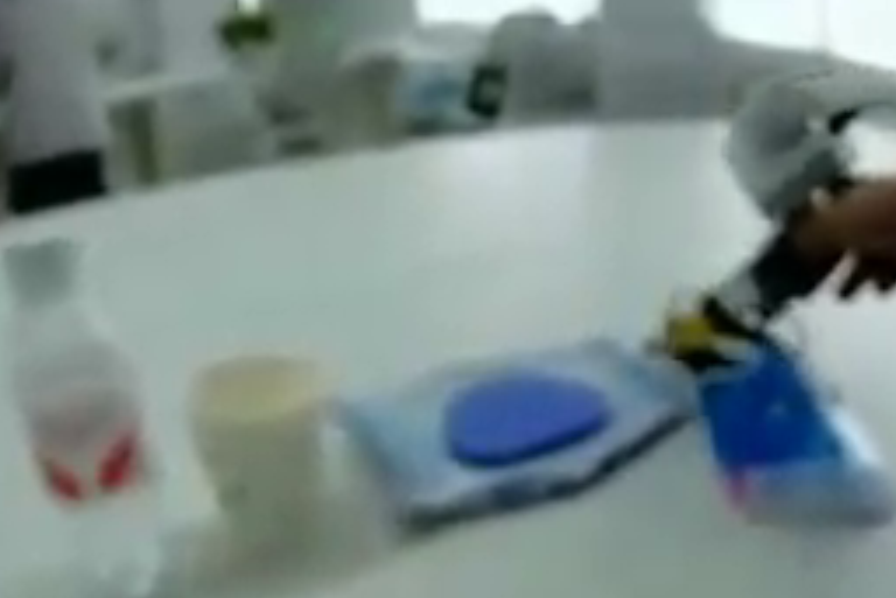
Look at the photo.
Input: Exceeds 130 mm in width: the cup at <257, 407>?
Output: no
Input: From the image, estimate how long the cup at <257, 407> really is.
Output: It's about 99 mm long.
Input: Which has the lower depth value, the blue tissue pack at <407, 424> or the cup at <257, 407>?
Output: Should be the cup.
